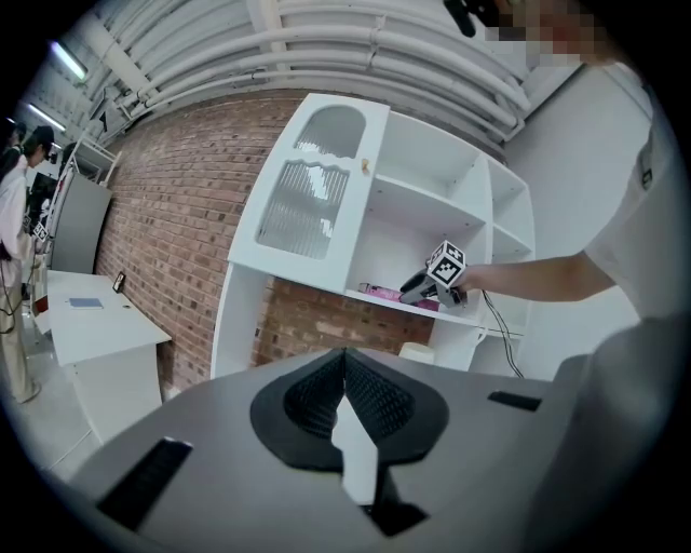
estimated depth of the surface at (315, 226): 373 mm
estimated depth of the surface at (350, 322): 668 mm
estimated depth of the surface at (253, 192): 368 mm
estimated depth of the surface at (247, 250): 359 mm
